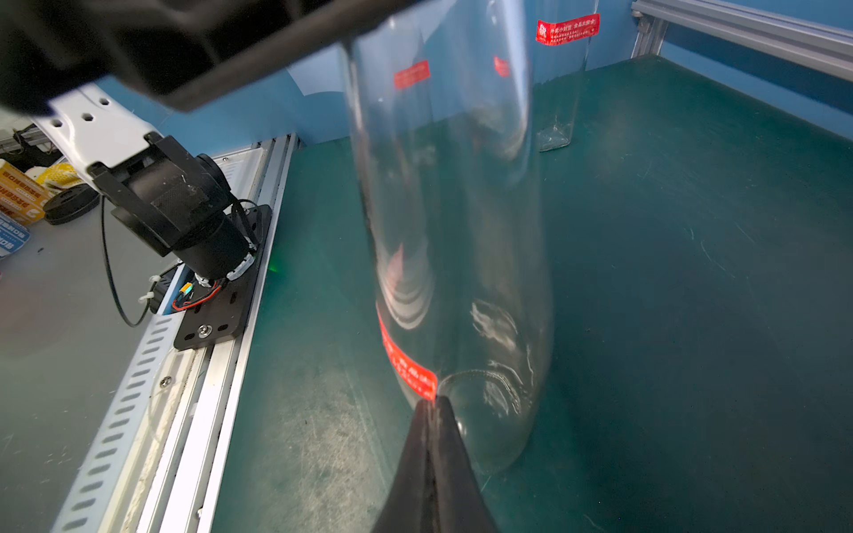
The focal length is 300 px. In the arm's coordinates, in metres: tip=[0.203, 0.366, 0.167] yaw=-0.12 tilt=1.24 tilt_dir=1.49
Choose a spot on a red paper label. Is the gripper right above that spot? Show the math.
Red paper label: at (564, 32)
Going straight down, the gripper lands at: (456, 497)
Offset right in the picture ≈ 0.151 m
Offset up in the picture ≈ 0.367 m
Picture right, in the arm's axes = (cos(yaw), sin(yaw)) = (cos(-0.12), sin(-0.12)) = (0.993, -0.120)
Picture up, in the arm's axes = (-sin(yaw), cos(yaw)) = (0.120, 0.993)
Move = offset right × picture right + offset up × picture up = 0.151 × (0.993, -0.120) + 0.367 × (0.120, 0.993) = (0.194, 0.346) m
New position = tip + move = (0.203, 0.366) + (0.194, 0.346) = (0.397, 0.712) m
Distance to move = √(0.194² + 0.346²) = 0.397 m
Lined up (within 0.02 m)? 0.397 ≥ 0.02, so no
